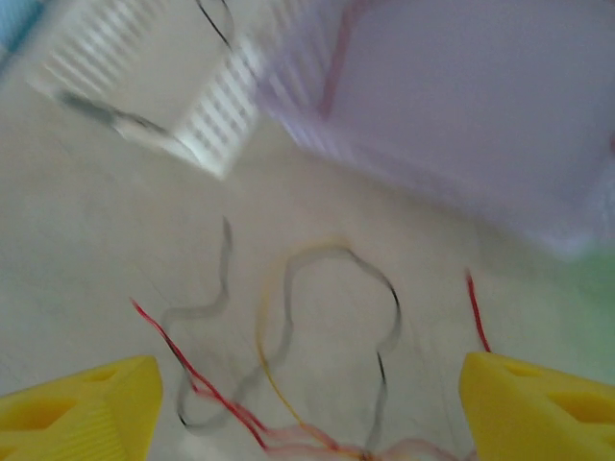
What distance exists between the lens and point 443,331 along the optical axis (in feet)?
0.881

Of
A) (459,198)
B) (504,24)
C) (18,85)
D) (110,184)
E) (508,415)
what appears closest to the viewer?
(508,415)

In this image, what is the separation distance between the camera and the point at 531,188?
0.910 ft

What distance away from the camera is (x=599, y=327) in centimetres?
24.3

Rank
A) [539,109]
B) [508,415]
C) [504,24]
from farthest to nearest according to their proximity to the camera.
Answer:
[504,24] → [539,109] → [508,415]

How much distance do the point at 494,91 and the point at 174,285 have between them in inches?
12.59

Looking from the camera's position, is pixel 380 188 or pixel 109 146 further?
pixel 109 146

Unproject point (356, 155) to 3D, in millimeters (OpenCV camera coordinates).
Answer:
(40, -58, 284)

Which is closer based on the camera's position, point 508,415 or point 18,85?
point 508,415

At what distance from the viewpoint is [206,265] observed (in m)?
0.338

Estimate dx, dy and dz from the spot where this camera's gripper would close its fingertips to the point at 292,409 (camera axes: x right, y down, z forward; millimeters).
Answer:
(-9, 98, 189)

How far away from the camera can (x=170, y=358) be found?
32.2cm

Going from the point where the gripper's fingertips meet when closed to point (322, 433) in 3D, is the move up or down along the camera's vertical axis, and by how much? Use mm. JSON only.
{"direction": "down", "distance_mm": 111}

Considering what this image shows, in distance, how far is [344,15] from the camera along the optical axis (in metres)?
0.330

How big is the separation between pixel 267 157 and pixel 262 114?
0.155ft

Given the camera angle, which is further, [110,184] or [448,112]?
[110,184]

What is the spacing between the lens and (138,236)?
368 mm

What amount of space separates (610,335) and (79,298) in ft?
1.430

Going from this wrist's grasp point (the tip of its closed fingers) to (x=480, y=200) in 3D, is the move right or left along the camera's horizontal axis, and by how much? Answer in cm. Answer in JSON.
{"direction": "right", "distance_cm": 11.2}

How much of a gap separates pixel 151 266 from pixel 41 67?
0.733ft

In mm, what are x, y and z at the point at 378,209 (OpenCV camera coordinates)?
(61, -18, 308)

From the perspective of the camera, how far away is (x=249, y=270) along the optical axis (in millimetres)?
325

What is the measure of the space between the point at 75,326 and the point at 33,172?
205 mm

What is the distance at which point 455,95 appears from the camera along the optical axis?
1.032ft

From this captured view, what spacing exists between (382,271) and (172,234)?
0.653ft

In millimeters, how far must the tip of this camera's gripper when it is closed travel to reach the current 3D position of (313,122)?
197

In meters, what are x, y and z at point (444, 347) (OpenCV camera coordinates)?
(0.100, 0.081, 0.265)
